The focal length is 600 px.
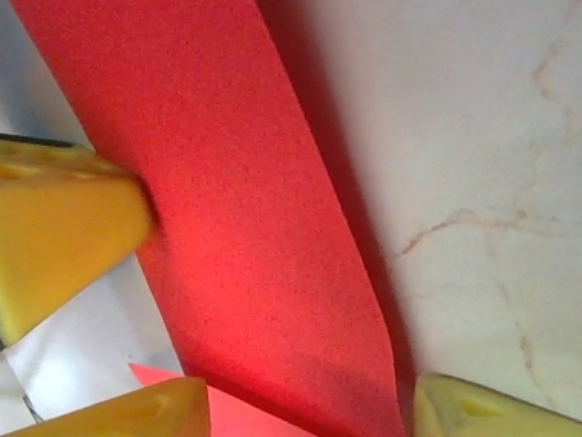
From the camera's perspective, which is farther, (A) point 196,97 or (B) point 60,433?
(A) point 196,97

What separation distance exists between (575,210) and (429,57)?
0.023 m

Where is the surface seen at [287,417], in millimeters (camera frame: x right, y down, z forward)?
(-1, 45, 138)

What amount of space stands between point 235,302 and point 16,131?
4.94 inches

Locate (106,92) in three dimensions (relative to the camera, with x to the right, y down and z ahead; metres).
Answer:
(-0.040, -0.027, 0.131)

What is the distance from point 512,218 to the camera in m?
0.068

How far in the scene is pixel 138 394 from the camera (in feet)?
0.280

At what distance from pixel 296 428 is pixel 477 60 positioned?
3.83 inches

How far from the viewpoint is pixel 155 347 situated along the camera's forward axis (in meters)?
0.205

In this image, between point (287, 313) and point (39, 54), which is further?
point (39, 54)

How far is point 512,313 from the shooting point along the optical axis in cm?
7.5

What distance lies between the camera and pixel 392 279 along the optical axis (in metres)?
0.090

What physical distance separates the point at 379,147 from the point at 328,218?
0.017 meters

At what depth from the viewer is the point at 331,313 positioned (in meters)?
0.103

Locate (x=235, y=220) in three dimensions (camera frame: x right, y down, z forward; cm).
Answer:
(-1.0, 0.0, 11.4)

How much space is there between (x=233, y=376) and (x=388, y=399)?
0.193 feet

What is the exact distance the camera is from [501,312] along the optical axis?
0.076 meters

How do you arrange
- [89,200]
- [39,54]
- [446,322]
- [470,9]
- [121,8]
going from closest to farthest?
[470,9] → [446,322] → [121,8] → [89,200] → [39,54]

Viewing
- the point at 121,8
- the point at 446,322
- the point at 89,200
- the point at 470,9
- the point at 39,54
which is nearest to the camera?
the point at 470,9

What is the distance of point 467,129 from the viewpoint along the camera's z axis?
67 millimetres

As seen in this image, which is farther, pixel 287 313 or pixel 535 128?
pixel 287 313

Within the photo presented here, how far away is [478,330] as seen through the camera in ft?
0.266

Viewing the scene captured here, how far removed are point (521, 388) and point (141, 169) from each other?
3.61 inches
